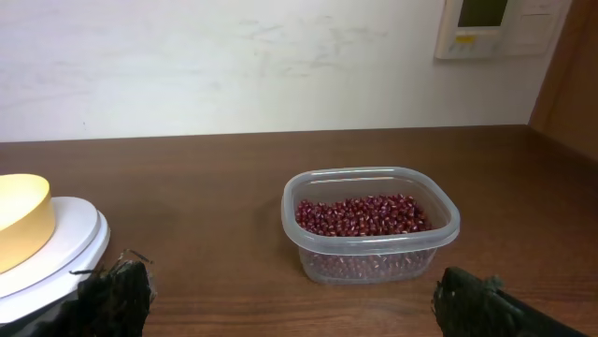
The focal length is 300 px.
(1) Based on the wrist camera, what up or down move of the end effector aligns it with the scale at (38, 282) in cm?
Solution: down by 13.3cm
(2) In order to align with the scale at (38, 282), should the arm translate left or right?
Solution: left
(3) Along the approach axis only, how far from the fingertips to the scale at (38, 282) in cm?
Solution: around 12.9cm
